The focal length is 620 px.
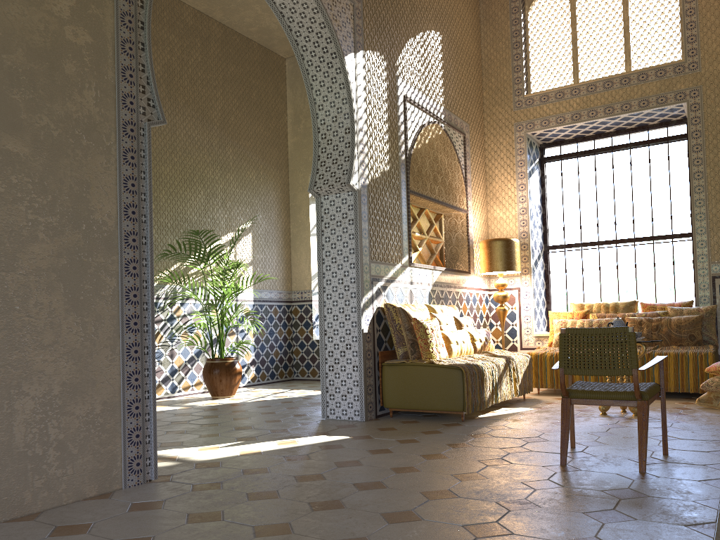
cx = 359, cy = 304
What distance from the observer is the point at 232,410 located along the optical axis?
9.84 meters

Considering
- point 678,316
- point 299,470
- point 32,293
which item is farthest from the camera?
point 678,316

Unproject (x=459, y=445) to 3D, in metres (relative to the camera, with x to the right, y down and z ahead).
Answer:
(1.04, 1.47, 6.50)

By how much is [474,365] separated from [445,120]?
4.92 meters

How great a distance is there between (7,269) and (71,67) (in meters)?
1.70

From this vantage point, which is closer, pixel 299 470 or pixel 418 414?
pixel 299 470

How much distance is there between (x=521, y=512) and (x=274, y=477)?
2180 mm

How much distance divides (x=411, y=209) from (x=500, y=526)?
7.13 metres

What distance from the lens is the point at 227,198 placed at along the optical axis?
44.4 feet

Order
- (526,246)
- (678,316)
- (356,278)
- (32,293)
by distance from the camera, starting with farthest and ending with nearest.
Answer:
(526,246) → (678,316) → (356,278) → (32,293)

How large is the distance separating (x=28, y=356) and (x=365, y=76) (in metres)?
6.08

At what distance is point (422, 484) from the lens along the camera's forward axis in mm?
4957

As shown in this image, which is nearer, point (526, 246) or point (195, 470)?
point (195, 470)

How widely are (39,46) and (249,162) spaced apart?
9594 millimetres

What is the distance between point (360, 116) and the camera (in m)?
8.56

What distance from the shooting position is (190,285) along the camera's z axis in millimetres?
11776

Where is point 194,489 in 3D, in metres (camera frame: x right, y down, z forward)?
(-1.34, 1.49, 5.04)

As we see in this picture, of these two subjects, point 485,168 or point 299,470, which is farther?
point 485,168

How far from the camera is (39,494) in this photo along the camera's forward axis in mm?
4516

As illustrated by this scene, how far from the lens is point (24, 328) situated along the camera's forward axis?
4.47 meters

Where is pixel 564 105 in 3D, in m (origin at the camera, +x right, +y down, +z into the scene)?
(3.89, -3.79, 11.87)

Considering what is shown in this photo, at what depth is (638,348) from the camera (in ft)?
33.6

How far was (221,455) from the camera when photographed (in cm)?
636
